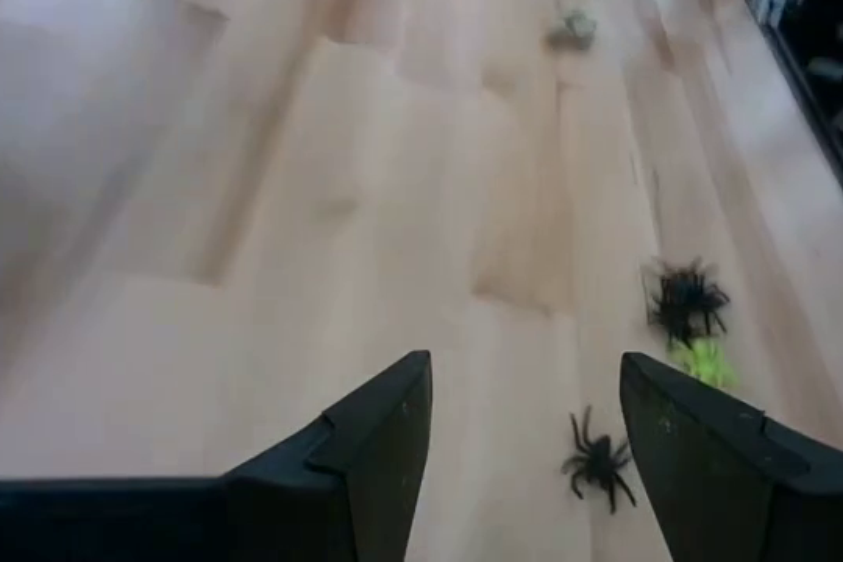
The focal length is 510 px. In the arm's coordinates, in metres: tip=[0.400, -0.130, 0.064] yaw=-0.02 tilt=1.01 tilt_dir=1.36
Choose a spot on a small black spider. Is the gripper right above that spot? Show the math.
Small black spider: pixel (598, 465)
Where the gripper would land: (455, 463)
Error right in the image ≈ 0.050 m
Error up in the image ≈ 0.003 m
Image right, in the arm's axes = (cos(yaw), sin(yaw)) = (cos(-0.02), sin(-0.02)) = (1.000, -0.020)
Image up, in the arm's axes = (-sin(yaw), cos(yaw)) = (0.020, 1.000)
Move = error right × image right + error up × image up = 0.050 × (1.000, -0.020) + 0.003 × (0.020, 1.000) = (0.050, 0.002) m
Goal = tip + move = (0.400, -0.130) + (0.050, 0.002) = (0.450, -0.128) m
Length of the move = √(0.050² + 0.002²) = 0.050 m
Lined up (within 0.02 m)? 0.050 ≥ 0.02, so no
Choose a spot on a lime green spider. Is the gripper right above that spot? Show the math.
Lime green spider: pixel (706, 362)
Where the gripper would land: (455, 463)
Error right in the image ≈ 0.103 m
Error up in the image ≈ 0.048 m
Image right, in the arm's axes = (cos(yaw), sin(yaw)) = (cos(-0.02), sin(-0.02)) = (1.000, -0.020)
Image up, in the arm's axes = (-sin(yaw), cos(yaw)) = (0.020, 1.000)
Move = error right × image right + error up × image up = 0.103 × (1.000, -0.020) + 0.048 × (0.020, 1.000) = (0.104, 0.046) m
Goal = tip + move = (0.400, -0.130) + (0.104, 0.046) = (0.504, -0.084) m
Length of the move = √(0.104² + 0.046²) = 0.114 m
Lined up (within 0.02 m)? 0.114 ≥ 0.02, so no
